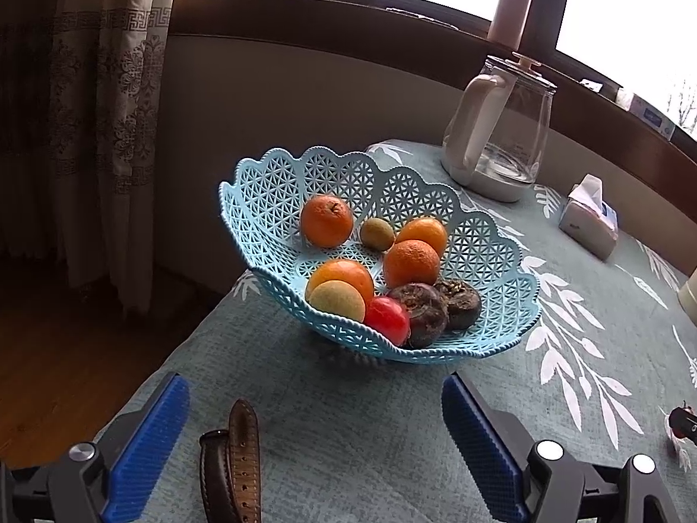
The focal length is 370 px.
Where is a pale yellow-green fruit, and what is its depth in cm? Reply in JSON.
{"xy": [334, 296], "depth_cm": 17.4}
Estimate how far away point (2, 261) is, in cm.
111.7
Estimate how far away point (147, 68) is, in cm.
67.4
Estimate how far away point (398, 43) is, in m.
0.583
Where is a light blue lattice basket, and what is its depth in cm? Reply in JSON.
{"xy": [262, 205], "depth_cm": 25.6}
